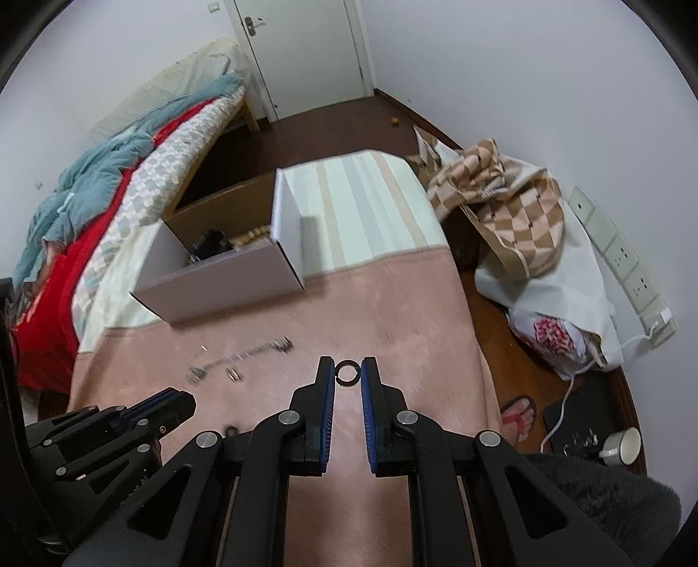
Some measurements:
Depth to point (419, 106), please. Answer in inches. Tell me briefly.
Point (419, 106) sits about 48.9 inches away.
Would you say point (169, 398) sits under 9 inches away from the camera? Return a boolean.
true
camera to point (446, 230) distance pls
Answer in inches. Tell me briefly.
I'd say 25.4 inches.
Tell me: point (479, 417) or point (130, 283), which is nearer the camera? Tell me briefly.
Point (479, 417) is in front.
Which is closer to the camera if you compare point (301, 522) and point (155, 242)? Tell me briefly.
Point (301, 522) is the nearer one.
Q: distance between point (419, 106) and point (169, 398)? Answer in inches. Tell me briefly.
Close to 66.8 inches.
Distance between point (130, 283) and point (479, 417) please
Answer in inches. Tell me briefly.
About 19.2 inches apart.
